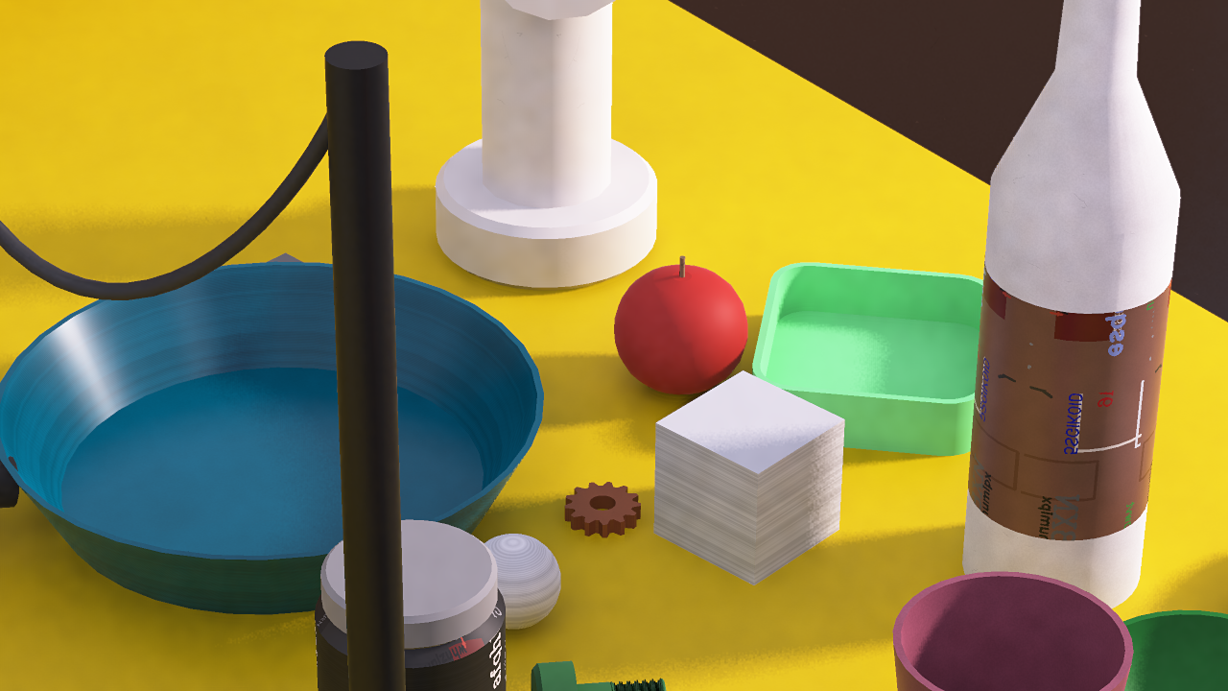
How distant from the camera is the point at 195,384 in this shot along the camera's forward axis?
63.98 inches

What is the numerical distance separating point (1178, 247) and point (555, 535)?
6.469ft

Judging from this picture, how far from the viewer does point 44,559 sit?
1.513m

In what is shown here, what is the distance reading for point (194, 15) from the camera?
195.6cm

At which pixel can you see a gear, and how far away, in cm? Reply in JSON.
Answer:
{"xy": [596, 519], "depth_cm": 153.0}

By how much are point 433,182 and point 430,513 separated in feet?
0.995

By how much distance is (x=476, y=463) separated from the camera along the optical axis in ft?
5.156

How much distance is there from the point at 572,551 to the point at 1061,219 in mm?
274

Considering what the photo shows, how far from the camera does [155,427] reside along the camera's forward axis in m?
1.594

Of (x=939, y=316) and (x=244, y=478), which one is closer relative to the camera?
(x=244, y=478)

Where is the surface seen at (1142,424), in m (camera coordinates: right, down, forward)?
(0.217, 0.032, 1.446)

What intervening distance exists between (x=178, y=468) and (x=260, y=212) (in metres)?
0.447

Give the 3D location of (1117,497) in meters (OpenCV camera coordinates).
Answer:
(0.208, 0.063, 1.457)

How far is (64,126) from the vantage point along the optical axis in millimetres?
1845

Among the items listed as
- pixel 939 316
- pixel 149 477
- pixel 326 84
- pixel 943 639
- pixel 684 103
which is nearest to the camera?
pixel 326 84

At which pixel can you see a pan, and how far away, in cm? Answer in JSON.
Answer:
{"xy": [249, 430], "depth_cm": 159.3}

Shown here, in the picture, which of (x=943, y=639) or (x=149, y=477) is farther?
(x=149, y=477)

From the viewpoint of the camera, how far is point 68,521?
145.9 centimetres

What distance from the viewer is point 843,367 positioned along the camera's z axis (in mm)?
1645
